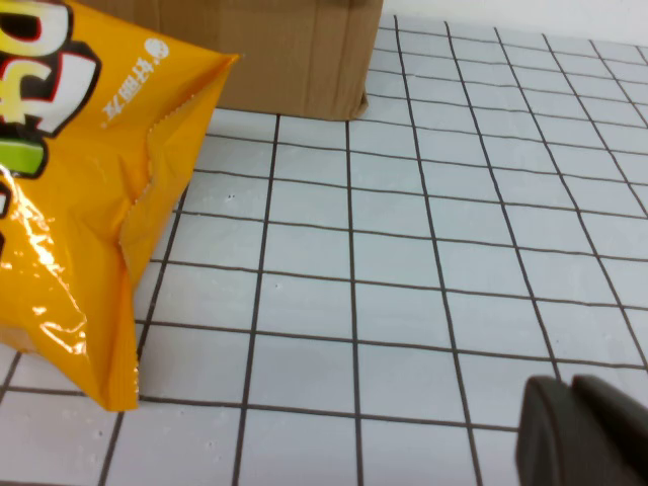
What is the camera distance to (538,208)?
0.382 m

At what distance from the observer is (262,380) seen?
26.6cm

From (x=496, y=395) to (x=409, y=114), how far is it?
23.2cm

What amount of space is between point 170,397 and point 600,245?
260 millimetres

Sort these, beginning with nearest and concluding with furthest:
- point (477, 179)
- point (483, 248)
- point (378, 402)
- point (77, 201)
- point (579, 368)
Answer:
point (77, 201), point (378, 402), point (579, 368), point (483, 248), point (477, 179)

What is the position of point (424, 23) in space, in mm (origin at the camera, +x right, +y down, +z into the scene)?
(92, -210, 558)

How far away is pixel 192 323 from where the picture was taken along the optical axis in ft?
0.925

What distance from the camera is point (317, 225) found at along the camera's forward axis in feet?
1.124

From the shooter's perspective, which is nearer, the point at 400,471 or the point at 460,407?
the point at 400,471

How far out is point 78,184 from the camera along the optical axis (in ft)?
0.755

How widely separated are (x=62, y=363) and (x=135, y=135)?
100 mm

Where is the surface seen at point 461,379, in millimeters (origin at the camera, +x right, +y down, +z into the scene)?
(63, 56, 281)

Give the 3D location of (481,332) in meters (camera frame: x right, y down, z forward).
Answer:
(0.078, 0.038, 0.303)

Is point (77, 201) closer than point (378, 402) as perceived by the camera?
Yes

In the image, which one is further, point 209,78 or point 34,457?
point 209,78

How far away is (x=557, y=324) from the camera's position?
1.031 ft

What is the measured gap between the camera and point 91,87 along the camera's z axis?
243 millimetres

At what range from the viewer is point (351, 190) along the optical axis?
36.9 cm

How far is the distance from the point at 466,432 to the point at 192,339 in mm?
126

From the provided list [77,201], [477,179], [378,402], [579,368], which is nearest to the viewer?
[77,201]

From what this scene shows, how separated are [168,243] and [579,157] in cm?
28.9

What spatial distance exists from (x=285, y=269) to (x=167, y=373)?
0.082 m

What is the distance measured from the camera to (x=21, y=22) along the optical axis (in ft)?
0.777
